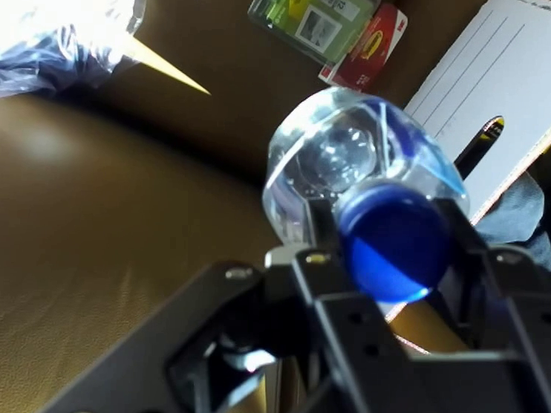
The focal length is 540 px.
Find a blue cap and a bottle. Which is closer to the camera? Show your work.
Blue cap: pixel (393, 226), depth ≈ 15.1 cm
Bottle: pixel (357, 158), depth ≈ 19.2 cm
Depths: 15.1 < 19.2
Closer: blue cap
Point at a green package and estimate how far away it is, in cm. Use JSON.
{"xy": [314, 6], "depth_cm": 60.5}
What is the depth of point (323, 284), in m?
0.119
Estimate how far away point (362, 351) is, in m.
0.090
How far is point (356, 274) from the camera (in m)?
0.153
